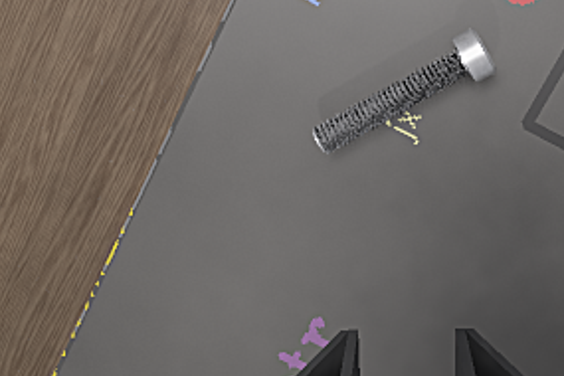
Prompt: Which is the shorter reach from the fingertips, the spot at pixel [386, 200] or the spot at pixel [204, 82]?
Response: The spot at pixel [386, 200]

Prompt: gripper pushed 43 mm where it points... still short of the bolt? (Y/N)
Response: Y

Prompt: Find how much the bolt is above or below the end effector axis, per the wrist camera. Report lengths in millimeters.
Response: 31 mm up

